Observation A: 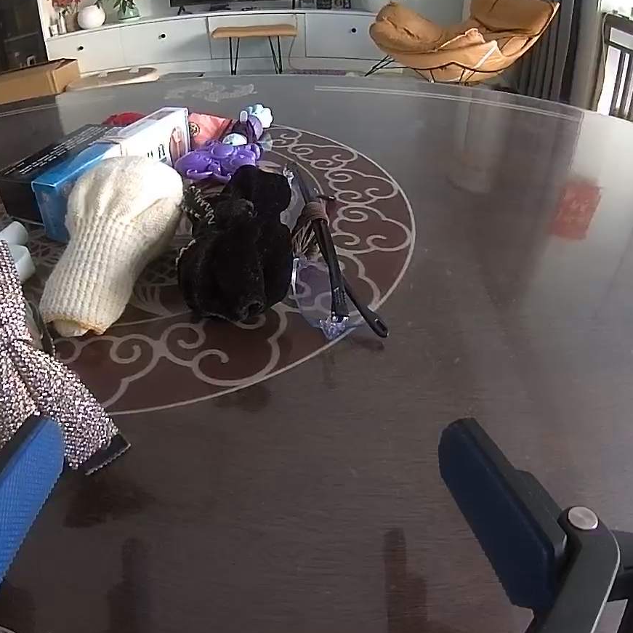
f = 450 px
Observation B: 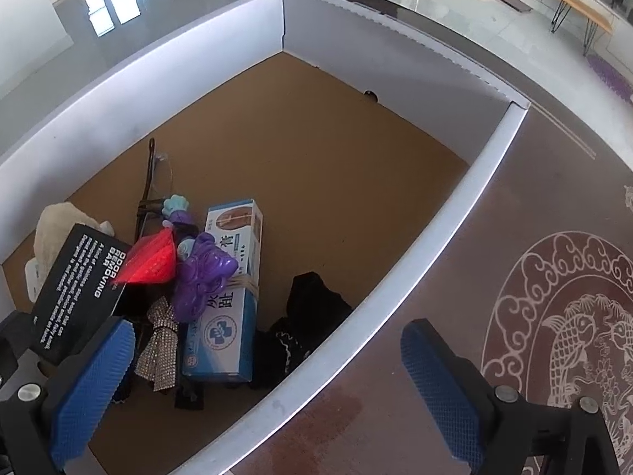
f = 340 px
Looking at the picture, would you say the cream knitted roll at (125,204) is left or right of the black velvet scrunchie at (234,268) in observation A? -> Left
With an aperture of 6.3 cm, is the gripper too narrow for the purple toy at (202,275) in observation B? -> No
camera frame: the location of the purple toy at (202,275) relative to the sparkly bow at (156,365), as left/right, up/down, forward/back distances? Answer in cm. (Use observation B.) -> Right: 2.8 cm, up: 5.4 cm, forward: 1.1 cm
